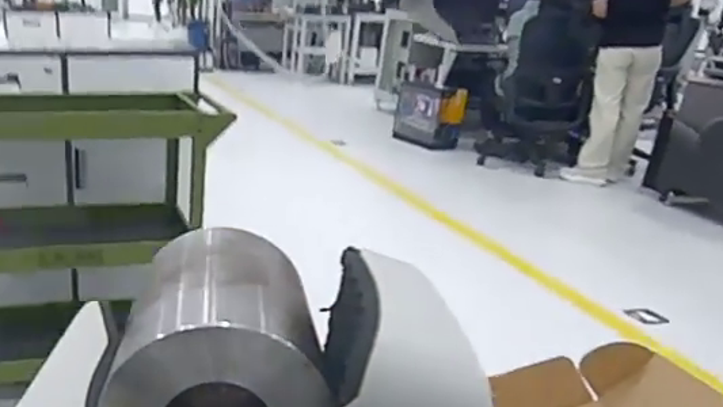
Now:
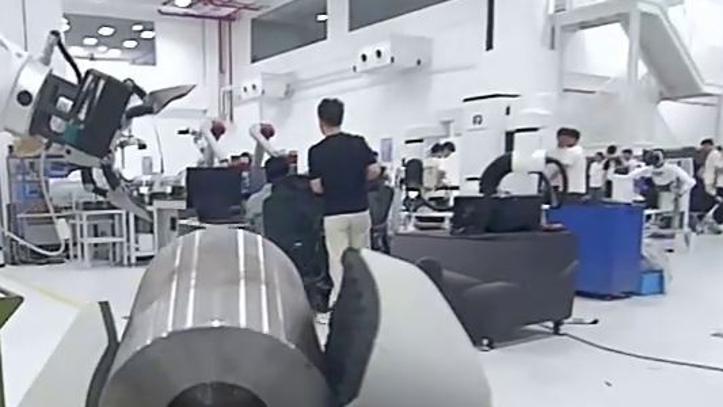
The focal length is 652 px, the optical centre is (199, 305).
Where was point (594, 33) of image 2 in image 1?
out of view
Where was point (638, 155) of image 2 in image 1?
out of view
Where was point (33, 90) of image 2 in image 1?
out of view
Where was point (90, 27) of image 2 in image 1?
out of view
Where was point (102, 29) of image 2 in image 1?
out of view
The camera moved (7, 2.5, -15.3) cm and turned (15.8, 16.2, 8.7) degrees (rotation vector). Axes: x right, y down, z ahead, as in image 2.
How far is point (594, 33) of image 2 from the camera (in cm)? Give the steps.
Match in image 1: out of view, so can't triangulate
Depth by eye ≈ 584.3 cm
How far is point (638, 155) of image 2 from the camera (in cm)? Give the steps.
Match in image 1: out of view, so can't triangulate
Depth by eye ≈ 566.3 cm
